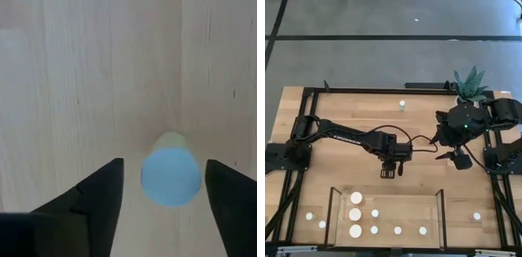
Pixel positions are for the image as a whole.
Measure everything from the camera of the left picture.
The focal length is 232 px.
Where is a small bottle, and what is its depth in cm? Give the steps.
Position in the image: (170, 174)
Edge pixels: (141, 168), (199, 168)
Apparent size = 199 − 141 = 58 px
True size ≈ 2.5 cm
Depth = focal length × true size ÷ apparent size = 232 × 2.5 ÷ 58 = 10.0 cm
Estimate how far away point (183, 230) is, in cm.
16.8
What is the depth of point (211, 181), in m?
0.096
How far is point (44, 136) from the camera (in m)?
0.170
